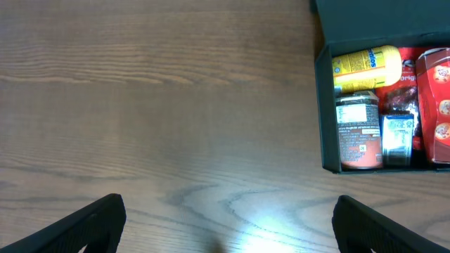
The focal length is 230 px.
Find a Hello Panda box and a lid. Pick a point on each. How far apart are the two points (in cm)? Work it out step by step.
Hello Panda box: pixel (433, 60), depth ≈ 28.9 cm
Lid: pixel (355, 20), depth ≈ 32.0 cm
Gap in the image plane ≈ 10.6 cm
Depth gap = 32.0 - 28.9 = 3.1 cm
Distance = √(gap in the image plane² + depth gap²) = √(10.6² + 3.1²) = 11.0 cm
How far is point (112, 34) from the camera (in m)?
0.470
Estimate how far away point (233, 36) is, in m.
0.424
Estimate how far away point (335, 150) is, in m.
0.316
